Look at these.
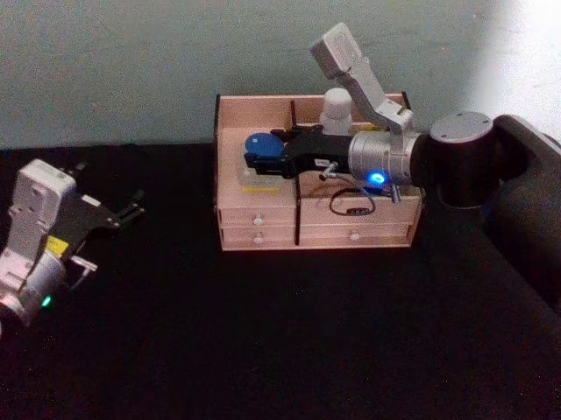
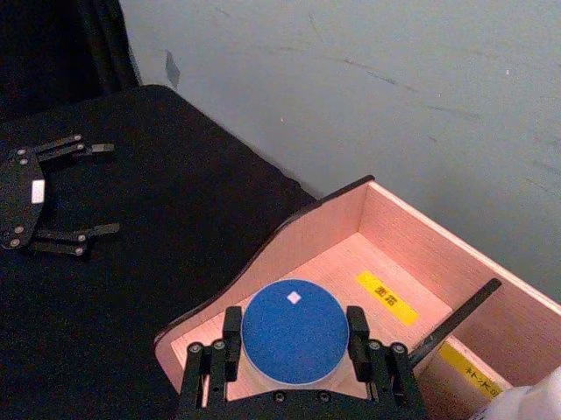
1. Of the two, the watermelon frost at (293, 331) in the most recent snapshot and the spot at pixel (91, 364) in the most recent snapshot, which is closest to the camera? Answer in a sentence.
The watermelon frost at (293, 331) in the most recent snapshot is closer to the camera.
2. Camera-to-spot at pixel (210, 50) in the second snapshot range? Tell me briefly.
Maybe 0.518m.
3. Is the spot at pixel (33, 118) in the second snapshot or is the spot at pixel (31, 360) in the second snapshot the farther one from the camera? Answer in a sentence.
The spot at pixel (33, 118) in the second snapshot is deeper.
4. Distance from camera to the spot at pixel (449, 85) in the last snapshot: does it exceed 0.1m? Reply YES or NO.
YES.
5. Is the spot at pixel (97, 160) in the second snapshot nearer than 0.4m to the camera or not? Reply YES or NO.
YES.
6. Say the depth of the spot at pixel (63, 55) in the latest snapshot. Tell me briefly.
Roughly 0.714m.
